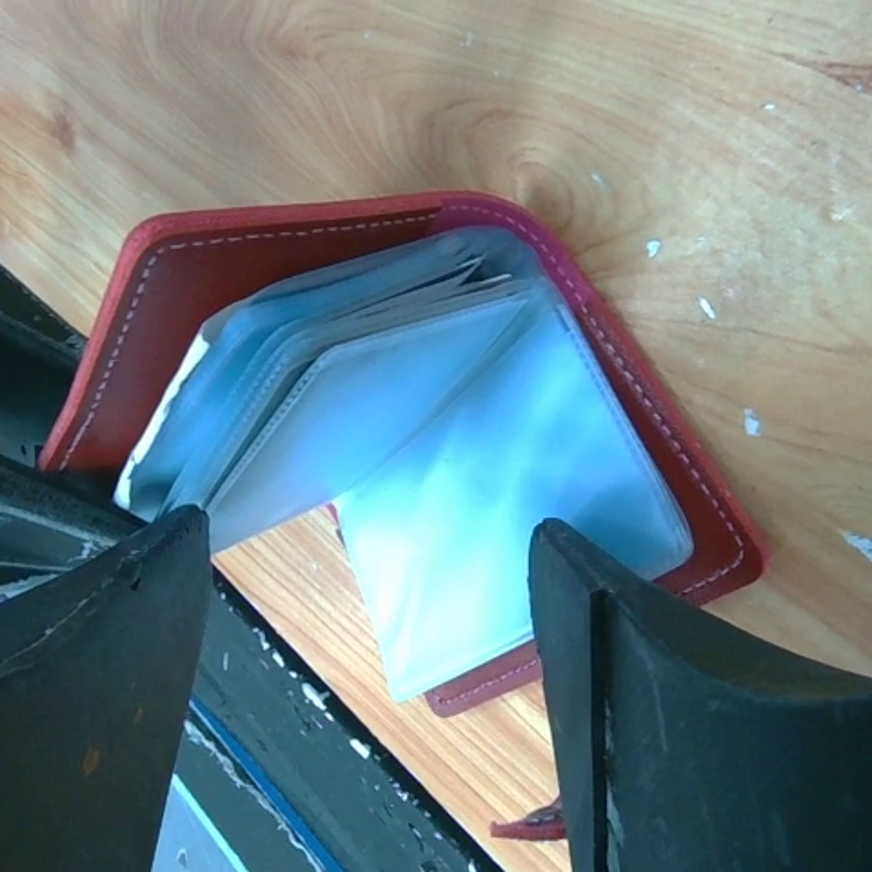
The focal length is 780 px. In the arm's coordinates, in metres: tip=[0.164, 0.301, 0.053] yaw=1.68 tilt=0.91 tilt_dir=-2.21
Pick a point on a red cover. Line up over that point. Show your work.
Red cover: pixel (200, 258)
Going straight down, the gripper lands at: (467, 483)
Gap right in the image: about 0.004 m
Gap up in the image: about 0.053 m
Image right, in the arm's axes = (cos(yaw), sin(yaw)) = (cos(1.68), sin(1.68)) = (-0.109, 0.994)
Image up, in the arm's axes = (-sin(yaw), cos(yaw)) = (-0.994, -0.109)
Move = gap right * image right + gap up * image up = 0.004 * (-0.109, 0.994) + 0.053 * (-0.994, -0.109) = (-0.053, -0.002) m
Target = tip + move = (0.164, 0.301) + (-0.053, -0.002) = (0.111, 0.299) m
Distance to move = sqrt((-0.053)^2 + (-0.002)^2) = 0.053 m
Lined up already (within 0.02 m)? 0.053 >= 0.02, so no
